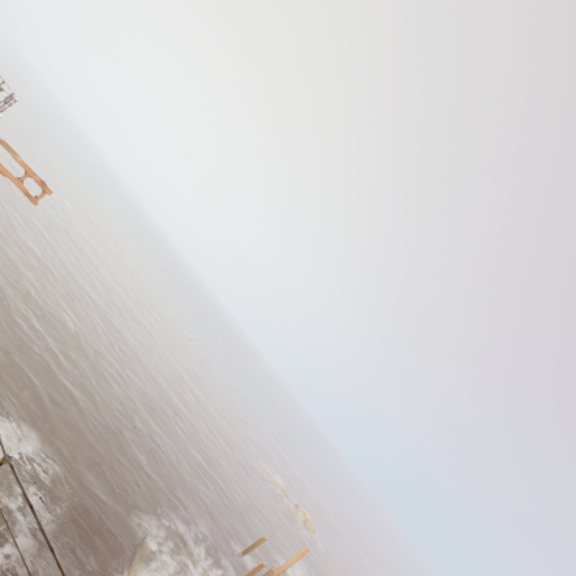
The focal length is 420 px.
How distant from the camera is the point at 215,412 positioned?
64233mm

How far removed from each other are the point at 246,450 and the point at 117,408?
37685mm

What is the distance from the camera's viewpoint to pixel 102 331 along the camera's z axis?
42.3 m

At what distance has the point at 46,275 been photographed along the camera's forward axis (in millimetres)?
39129

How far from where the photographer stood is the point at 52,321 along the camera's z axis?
32712mm

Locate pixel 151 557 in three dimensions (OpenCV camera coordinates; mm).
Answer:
(-7223, 14205, 20462)

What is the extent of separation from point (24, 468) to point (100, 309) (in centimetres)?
3263

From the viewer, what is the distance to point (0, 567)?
1305cm

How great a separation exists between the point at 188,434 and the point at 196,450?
2.16 m

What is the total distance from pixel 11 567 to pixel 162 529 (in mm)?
12387

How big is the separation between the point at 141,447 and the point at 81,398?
6338 millimetres

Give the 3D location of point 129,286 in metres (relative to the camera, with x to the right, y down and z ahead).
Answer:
(-29.75, -0.11, 75.57)

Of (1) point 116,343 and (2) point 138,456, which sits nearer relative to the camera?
(2) point 138,456

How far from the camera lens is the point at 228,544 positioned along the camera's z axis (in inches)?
1277

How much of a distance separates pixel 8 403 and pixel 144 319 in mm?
46166

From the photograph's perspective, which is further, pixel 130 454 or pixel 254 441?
pixel 254 441

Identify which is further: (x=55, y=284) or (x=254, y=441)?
(x=254, y=441)

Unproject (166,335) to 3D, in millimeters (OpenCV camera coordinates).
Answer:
(-22224, 8799, 73011)

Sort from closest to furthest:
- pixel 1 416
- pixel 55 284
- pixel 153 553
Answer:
1. pixel 1 416
2. pixel 153 553
3. pixel 55 284

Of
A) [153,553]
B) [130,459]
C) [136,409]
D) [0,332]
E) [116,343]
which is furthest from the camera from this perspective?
[116,343]

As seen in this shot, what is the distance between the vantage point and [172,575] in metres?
20.9

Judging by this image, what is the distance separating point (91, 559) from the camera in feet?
57.3

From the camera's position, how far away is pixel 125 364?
1636 inches
